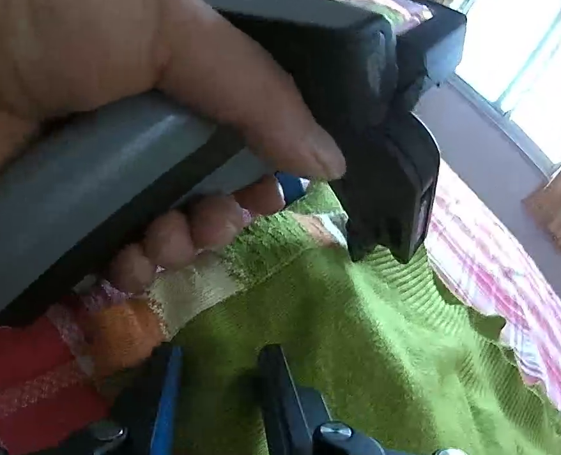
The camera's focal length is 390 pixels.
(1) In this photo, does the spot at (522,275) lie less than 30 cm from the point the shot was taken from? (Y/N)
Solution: N
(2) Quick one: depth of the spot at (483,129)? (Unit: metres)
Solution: 1.878 m
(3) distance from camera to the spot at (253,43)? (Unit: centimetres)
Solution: 8.1 cm
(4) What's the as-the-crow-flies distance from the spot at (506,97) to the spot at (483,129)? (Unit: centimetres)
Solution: 25.4 cm
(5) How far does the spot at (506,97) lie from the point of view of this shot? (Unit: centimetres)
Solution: 182.6 cm
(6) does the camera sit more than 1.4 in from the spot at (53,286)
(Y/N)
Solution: Y
